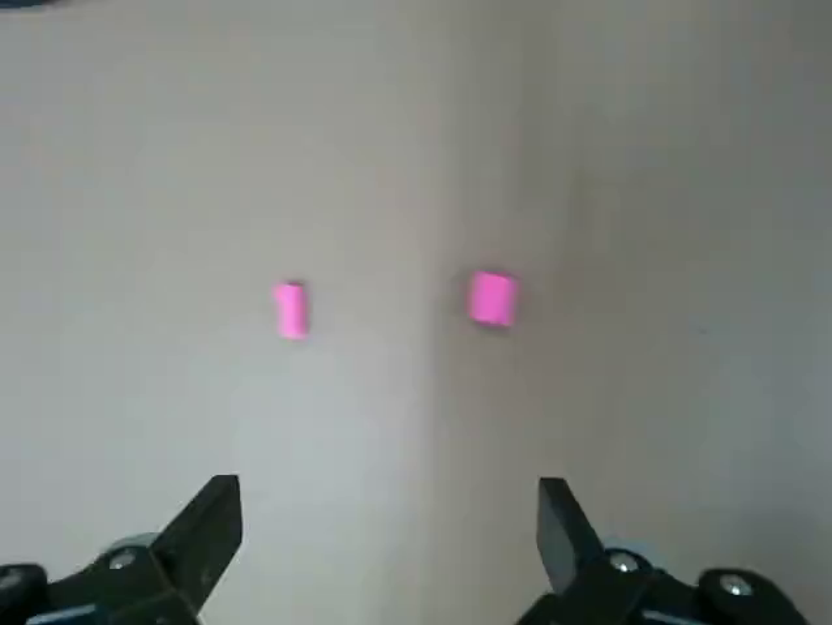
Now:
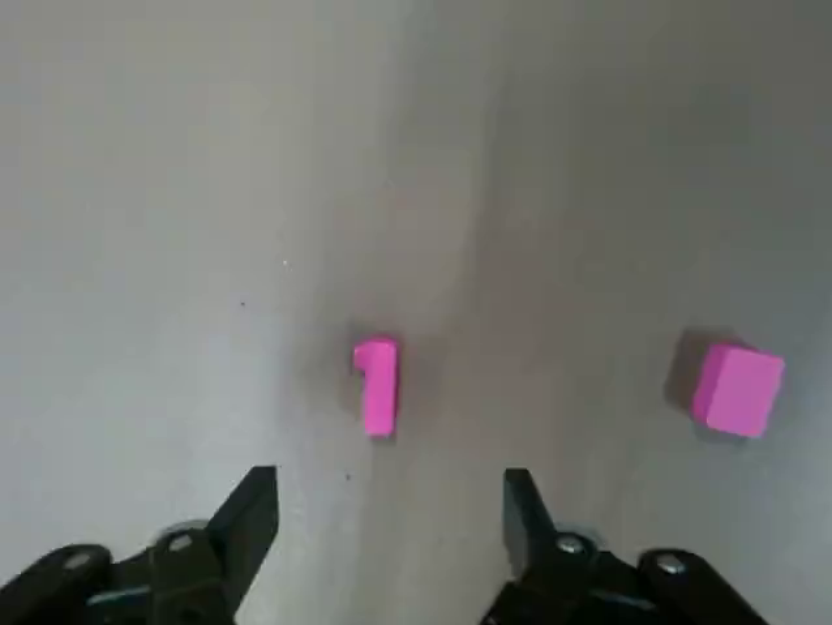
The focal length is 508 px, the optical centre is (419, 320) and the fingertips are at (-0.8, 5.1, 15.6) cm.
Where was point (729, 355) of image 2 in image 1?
[478, 275]
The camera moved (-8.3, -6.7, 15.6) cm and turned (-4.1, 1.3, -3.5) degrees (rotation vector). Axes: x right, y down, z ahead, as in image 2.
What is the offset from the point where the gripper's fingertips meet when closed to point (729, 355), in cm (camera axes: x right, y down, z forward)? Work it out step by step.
Match in image 1: (478, 275)
Lens distortion: small
Corrected for the turn = (478, 275) rotated by (4.1, -1.3, 3.5) degrees = (471, 242)
Parallax in x = 471 - 729 = -258 px
Pixels from centre = 471 - 419 = 52 px
Depth = (focal length * move right - pixels from centre * move ahead) / parallax = (508 * (-8.3) - 52 * 15.6) / (-258) = (-4216.4 - 811.2) / (-258) = -5027.6 / (-258) = 19.5 cm
Right of the camera = (x - centre x) * depth / focal length = (729 - 419) * 19.5 / 508 = 11.9 cm
Down from the camera = (y - centre y) * depth / focal length = (355 - 320) * 19.5 / 508 = 1.3 cm
Offset = (right, down, depth) - fingertips = (11.9, 1.3, 19.5) - (-0.8, 5.1, 15.6) = (12.7, -3.8, 3.9) cm
If I closed now, would that point be between the fingertips? no
